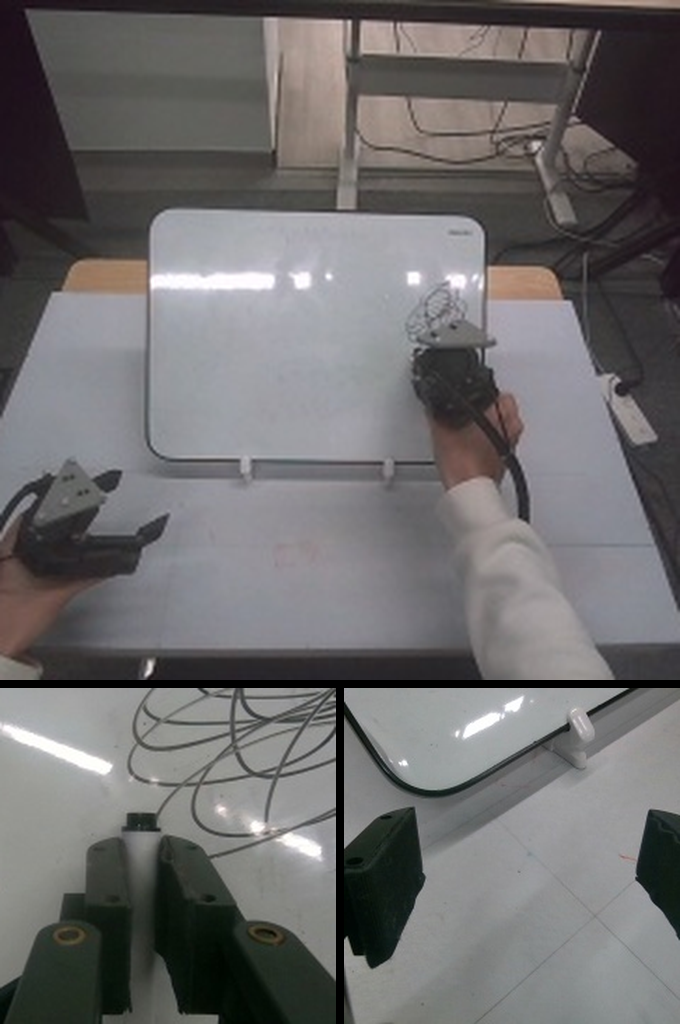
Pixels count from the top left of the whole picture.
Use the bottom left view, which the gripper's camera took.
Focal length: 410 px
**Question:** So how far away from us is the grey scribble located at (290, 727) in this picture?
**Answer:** about 11.2 centimetres

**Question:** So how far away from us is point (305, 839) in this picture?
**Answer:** about 11.3 centimetres

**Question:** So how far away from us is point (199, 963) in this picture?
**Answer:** about 7.5 centimetres

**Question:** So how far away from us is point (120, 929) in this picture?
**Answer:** about 7.3 centimetres

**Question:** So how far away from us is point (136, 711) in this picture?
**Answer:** about 11.0 centimetres

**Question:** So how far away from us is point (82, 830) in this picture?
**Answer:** about 11.0 centimetres

